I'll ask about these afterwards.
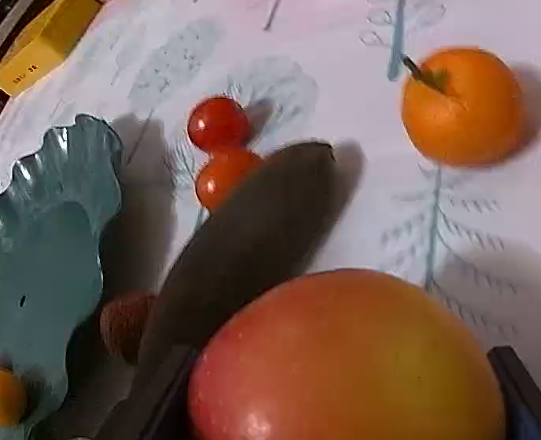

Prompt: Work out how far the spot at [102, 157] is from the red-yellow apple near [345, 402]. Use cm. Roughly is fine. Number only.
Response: 23

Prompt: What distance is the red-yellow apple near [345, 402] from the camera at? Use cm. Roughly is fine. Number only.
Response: 7

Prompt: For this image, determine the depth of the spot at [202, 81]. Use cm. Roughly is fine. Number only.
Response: 28

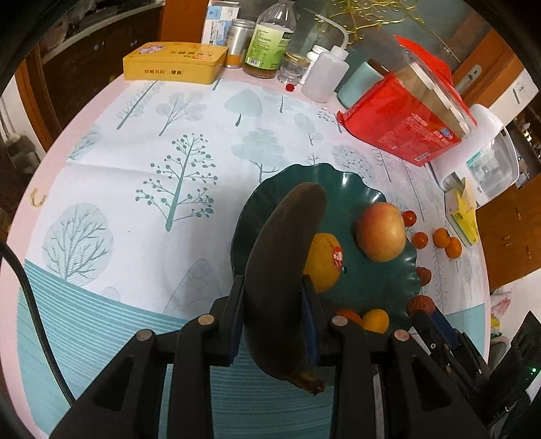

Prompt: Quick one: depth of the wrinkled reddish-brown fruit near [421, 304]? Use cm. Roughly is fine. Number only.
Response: 16

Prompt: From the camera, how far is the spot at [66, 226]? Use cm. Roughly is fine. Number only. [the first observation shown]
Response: 29

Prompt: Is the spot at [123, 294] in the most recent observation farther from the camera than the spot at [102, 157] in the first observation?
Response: no

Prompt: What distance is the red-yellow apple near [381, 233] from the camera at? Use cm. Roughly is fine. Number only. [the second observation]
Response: 19

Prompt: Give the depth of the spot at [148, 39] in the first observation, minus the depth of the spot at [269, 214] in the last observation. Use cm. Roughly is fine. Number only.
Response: 18

